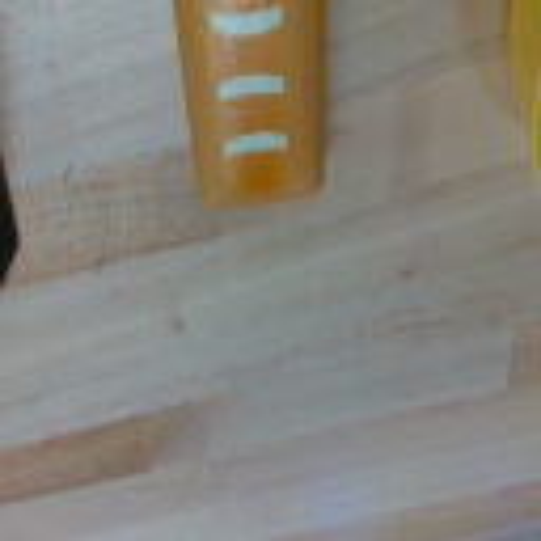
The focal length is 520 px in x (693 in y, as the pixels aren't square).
Q: Less than 13 inches from the camera: is that where the loaf at pixel x=264, y=99 is? (Y/N)
A: Y
Q: Between the spot at pixel x=243, y=128 and the spot at pixel x=14, y=276, which is nearer the lens?
A: the spot at pixel x=243, y=128
Q: How much distance lies between the loaf at pixel x=264, y=99 and the spot at pixel x=57, y=496, point to point (inches)?
A: about 9 inches
